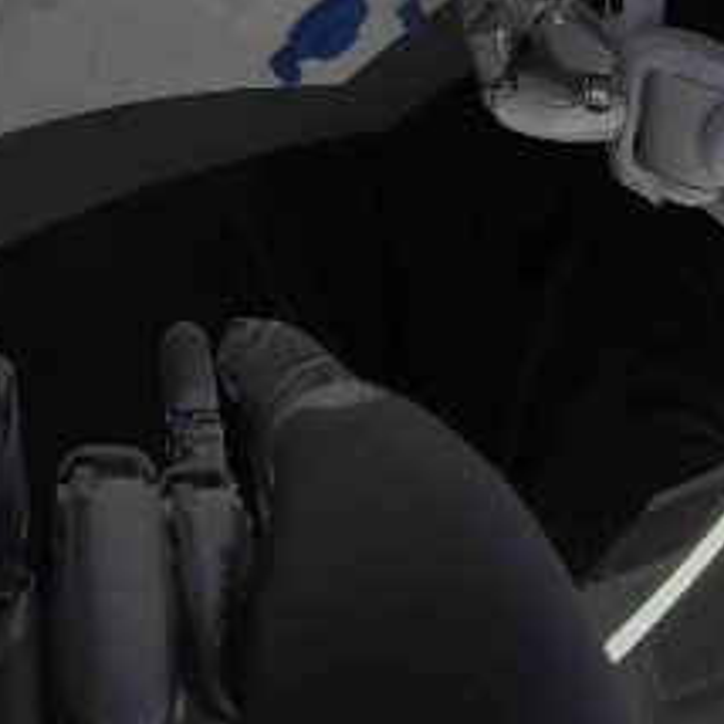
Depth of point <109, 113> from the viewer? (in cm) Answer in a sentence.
The camera sees point <109, 113> at a depth of 25.7cm.
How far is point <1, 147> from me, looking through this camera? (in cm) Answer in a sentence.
The depth of point <1, 147> is 19.7cm.
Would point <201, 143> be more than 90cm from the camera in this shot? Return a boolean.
false
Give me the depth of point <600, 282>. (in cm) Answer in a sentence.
The range from the camera to point <600, 282> is 102.8cm.
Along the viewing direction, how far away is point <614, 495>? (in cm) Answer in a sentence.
The depth of point <614, 495> is 118.7cm.
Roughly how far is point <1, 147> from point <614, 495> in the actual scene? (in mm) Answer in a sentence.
The estimated distance from point <614, 495> to point <1, 147> is 1413mm.
